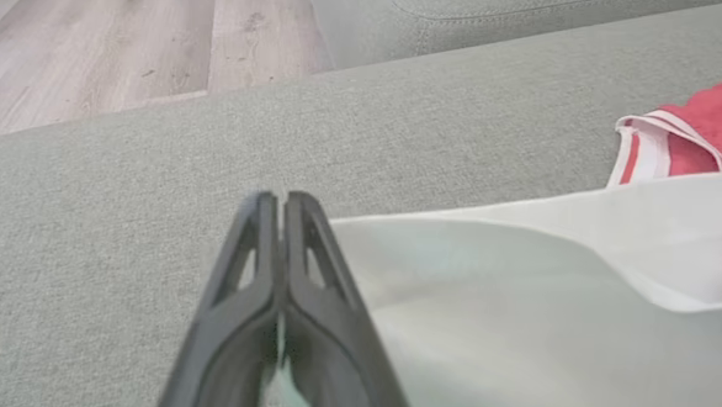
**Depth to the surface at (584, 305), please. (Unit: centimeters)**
Roughly 12.2 cm from the viewpoint.

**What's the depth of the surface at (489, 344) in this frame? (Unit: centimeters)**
Somewhere near 12.0 cm.

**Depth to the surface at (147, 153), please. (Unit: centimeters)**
Depth: 35.6 cm.

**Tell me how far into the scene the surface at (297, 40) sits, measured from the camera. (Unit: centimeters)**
Roughly 141.8 cm from the viewpoint.

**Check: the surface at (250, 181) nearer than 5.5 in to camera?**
no

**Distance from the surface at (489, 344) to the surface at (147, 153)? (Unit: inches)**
The distance is about 11.3 in.

